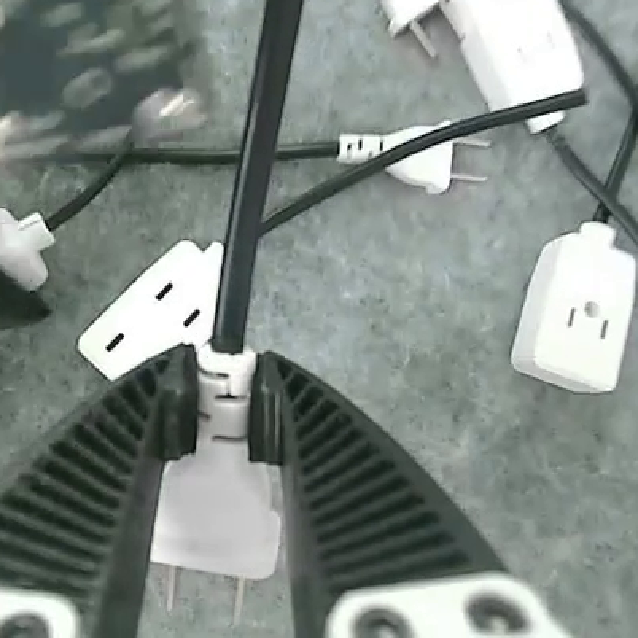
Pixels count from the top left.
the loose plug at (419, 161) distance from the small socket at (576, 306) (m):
0.071
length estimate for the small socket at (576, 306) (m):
0.059
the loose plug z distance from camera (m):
0.245
